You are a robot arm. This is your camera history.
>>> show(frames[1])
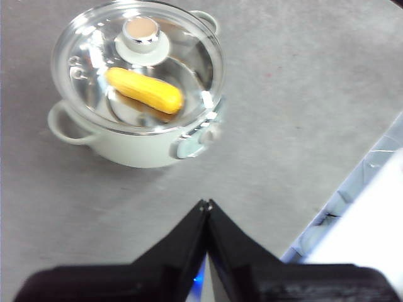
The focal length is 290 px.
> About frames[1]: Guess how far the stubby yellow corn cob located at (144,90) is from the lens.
44 centimeters
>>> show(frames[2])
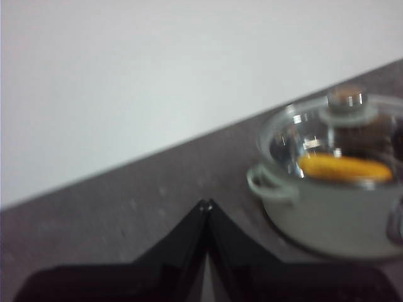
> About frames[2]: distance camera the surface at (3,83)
62 centimeters
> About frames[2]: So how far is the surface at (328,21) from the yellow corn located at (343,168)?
62 centimeters
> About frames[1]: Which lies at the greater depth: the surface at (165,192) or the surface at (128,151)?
the surface at (165,192)
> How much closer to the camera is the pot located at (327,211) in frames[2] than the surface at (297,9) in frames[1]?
38 centimeters
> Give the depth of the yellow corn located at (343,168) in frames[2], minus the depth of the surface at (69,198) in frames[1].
-6 centimeters
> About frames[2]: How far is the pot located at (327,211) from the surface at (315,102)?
23 centimeters
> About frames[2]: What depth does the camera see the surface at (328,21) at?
84 centimeters
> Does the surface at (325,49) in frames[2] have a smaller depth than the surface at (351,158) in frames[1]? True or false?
false
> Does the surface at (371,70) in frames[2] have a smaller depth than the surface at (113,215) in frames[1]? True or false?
false
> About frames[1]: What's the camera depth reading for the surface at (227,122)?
55 centimeters
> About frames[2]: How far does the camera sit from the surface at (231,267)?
8 centimeters
